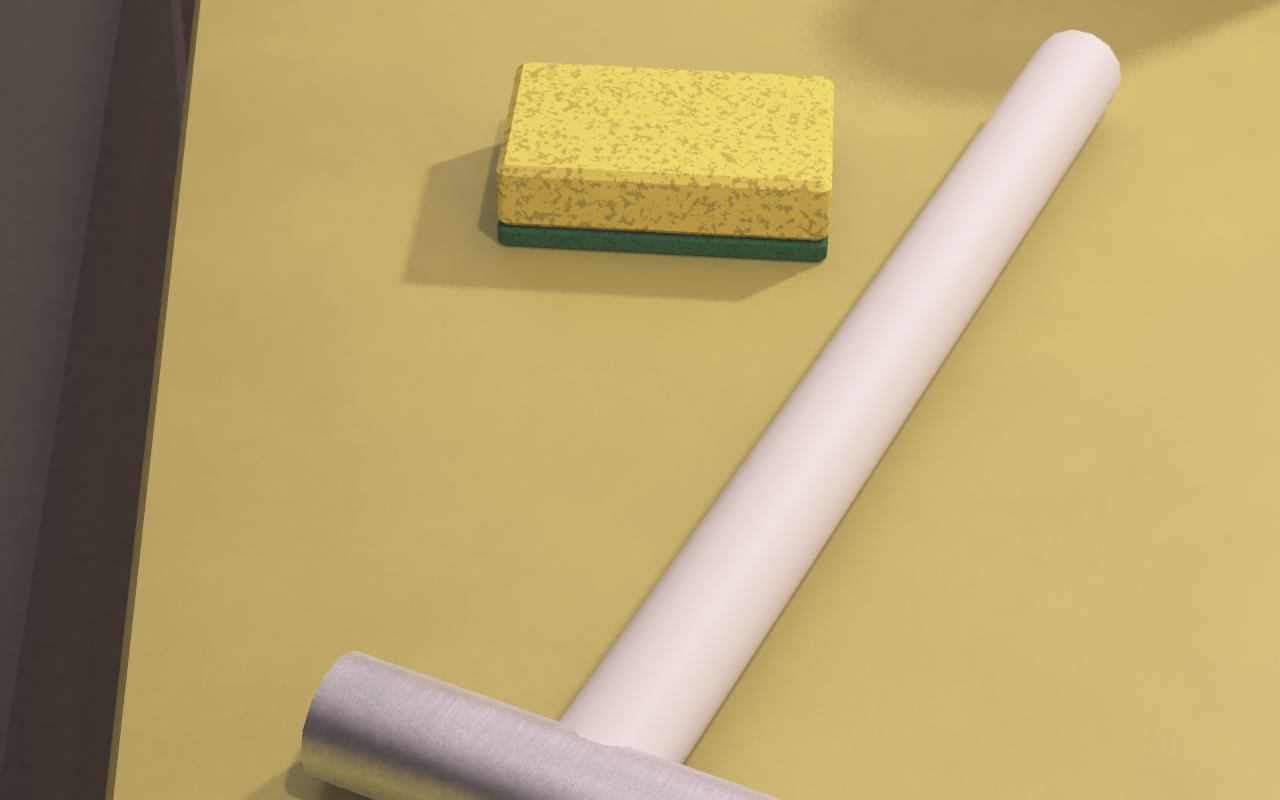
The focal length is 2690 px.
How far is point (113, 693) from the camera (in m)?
0.771
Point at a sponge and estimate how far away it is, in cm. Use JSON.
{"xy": [667, 162], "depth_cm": 68.7}
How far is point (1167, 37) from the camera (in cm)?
79.0
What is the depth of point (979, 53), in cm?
78.1
